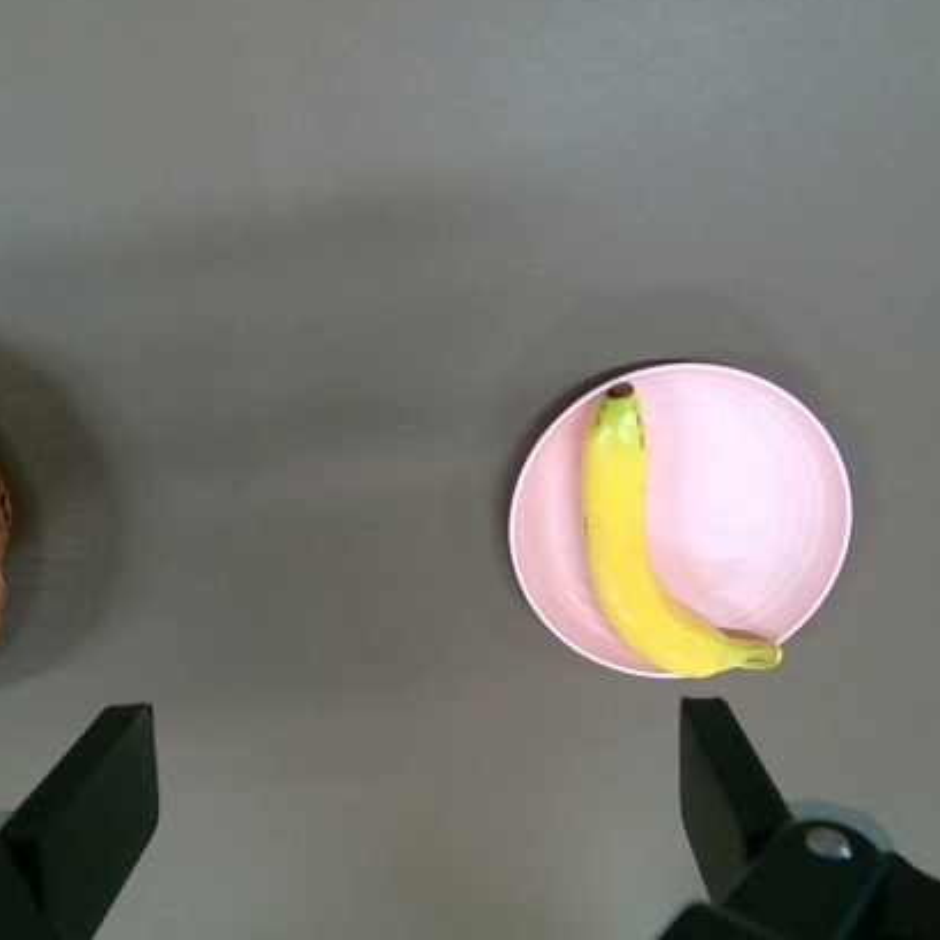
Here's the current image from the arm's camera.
| the banana seen at (x=646, y=617) distance from lens | 20.4 in |
| left/right shift for the banana seen at (x=646, y=617) | Right by 4.5 in |
| the pink plate seen at (x=750, y=513) left/right of gripper | Right |
